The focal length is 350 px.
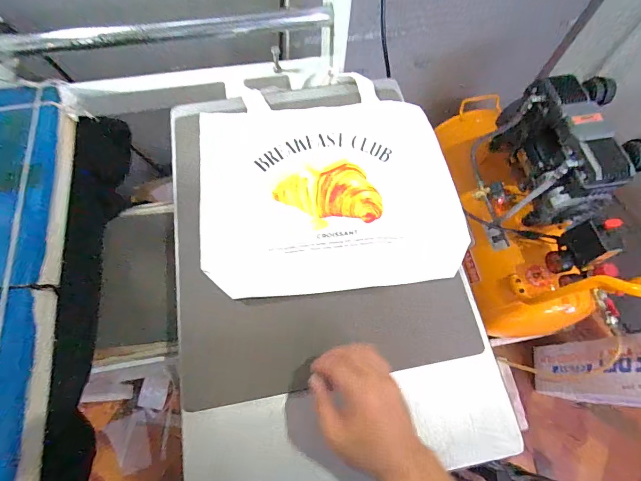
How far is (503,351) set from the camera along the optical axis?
4.217 ft

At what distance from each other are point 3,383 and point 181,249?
0.235 metres

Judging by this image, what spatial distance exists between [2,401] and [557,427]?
1554 mm

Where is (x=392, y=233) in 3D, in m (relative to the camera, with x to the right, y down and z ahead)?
(0.101, -0.010, 0.498)

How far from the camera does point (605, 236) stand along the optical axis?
71.3 centimetres

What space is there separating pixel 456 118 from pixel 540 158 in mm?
366

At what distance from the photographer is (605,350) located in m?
1.028

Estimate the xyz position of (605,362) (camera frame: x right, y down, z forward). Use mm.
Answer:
(831, 355, 1029)

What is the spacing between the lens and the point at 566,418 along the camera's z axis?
1254 mm

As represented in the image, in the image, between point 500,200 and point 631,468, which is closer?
point 500,200

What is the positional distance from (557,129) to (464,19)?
47.7cm

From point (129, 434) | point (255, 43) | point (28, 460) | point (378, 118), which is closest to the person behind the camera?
point (28, 460)

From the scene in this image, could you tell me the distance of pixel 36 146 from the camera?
49.1 cm

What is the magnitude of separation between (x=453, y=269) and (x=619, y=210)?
40.73 inches

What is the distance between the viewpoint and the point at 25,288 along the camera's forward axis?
1.351 feet

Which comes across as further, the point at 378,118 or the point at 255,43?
the point at 255,43

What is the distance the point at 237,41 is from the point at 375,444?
0.901 m

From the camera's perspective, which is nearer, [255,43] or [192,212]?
[192,212]

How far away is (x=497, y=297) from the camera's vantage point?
927 millimetres

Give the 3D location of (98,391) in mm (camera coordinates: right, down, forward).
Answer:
(-631, 430, 1004)

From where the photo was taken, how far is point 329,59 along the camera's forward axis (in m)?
0.704

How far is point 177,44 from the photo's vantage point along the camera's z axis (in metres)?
0.815

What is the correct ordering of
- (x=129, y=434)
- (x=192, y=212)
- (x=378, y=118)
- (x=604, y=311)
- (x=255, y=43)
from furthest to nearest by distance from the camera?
(x=129, y=434) → (x=255, y=43) → (x=604, y=311) → (x=378, y=118) → (x=192, y=212)
